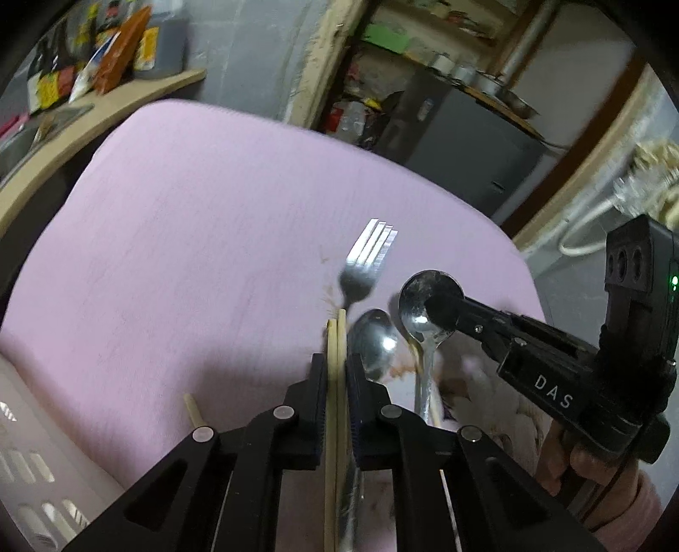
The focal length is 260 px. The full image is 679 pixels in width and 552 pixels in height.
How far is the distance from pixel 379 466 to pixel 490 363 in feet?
0.538

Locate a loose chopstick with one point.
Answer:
(416, 352)

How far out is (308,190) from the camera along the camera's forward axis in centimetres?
18.9

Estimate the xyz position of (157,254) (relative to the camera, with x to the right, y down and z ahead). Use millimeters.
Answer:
(-106, -25, 128)

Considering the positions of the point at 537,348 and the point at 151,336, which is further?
the point at 151,336

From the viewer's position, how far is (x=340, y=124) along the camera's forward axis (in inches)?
45.87

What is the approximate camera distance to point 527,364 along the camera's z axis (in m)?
0.083

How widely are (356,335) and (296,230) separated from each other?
8.3 cm

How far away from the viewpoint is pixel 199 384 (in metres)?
0.111

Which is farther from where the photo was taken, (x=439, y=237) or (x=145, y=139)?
(x=439, y=237)

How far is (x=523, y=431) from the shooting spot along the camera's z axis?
0.154m

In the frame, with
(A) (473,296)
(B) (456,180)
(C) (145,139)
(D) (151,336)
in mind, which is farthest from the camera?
(B) (456,180)

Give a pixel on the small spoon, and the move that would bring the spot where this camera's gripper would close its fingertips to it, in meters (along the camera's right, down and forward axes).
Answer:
[373,344], offset (0.022, -0.007, 0.018)

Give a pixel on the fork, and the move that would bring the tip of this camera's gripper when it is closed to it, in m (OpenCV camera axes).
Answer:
[365, 263], offset (0.022, -0.058, 0.056)

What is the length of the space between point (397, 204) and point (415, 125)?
848 mm

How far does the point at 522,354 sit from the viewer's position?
0.088 m

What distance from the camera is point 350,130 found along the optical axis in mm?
1199

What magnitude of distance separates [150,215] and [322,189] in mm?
130

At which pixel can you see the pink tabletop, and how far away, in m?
[191, 233], 0.142 m

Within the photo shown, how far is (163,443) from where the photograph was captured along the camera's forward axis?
8.9 centimetres

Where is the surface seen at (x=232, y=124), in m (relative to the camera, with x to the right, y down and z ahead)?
(-0.087, -0.145, 0.173)

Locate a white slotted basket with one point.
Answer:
[25,467]
